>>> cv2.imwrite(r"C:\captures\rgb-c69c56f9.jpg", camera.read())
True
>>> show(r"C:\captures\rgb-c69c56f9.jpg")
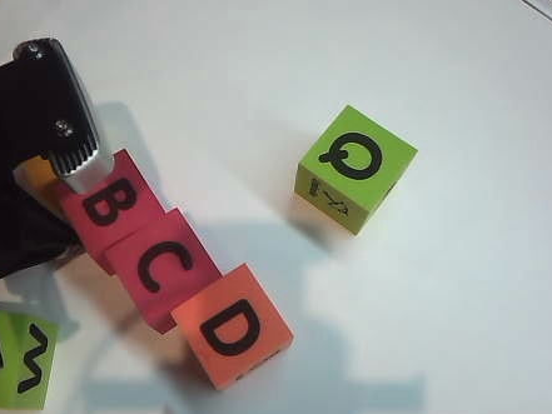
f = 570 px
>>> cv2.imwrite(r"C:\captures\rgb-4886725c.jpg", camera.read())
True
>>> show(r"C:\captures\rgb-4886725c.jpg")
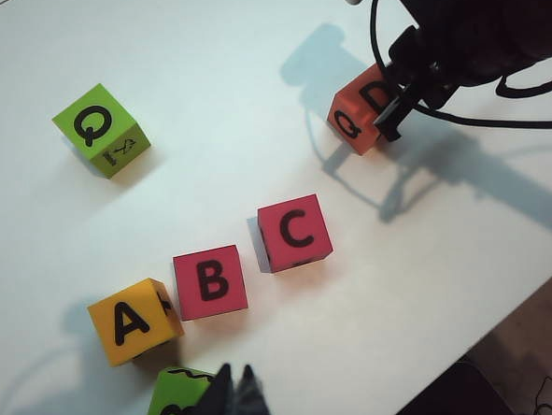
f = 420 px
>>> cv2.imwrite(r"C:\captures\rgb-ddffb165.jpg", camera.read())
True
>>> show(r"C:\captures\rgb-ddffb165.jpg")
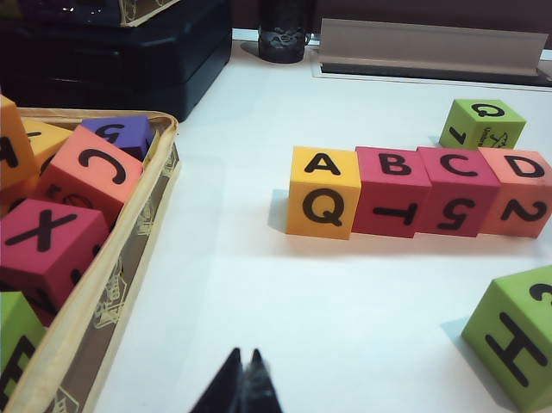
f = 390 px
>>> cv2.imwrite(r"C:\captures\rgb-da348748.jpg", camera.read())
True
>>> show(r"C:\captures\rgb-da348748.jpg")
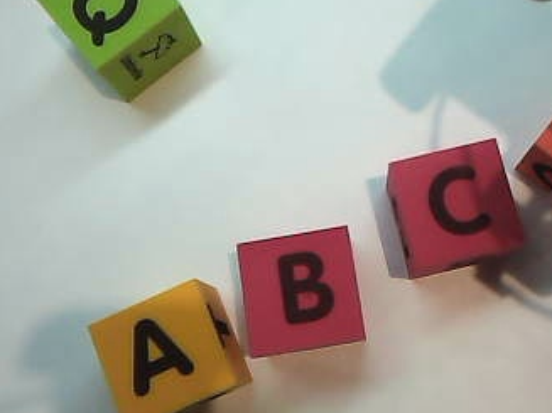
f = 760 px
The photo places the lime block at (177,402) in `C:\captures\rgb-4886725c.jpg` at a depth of 0.310m.
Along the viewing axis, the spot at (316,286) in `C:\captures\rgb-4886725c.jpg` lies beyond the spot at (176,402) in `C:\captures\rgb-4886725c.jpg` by 0.074m.
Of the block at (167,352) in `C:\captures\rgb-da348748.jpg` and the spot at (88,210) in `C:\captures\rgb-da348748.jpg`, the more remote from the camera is the spot at (88,210) in `C:\captures\rgb-da348748.jpg`.
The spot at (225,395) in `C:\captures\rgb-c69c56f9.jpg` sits 0.347m from the camera.
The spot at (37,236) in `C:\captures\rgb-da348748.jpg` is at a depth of 0.412m.
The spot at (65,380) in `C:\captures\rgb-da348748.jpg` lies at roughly 0.396m from the camera.
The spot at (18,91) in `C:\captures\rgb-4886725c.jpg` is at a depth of 0.422m.
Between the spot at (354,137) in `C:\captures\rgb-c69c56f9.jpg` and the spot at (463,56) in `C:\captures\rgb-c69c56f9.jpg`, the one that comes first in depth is the spot at (354,137) in `C:\captures\rgb-c69c56f9.jpg`.
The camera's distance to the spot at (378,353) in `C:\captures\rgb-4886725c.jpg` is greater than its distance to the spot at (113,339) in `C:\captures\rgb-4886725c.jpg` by 0.052m.
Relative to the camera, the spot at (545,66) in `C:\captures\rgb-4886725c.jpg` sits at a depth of 0.448m.
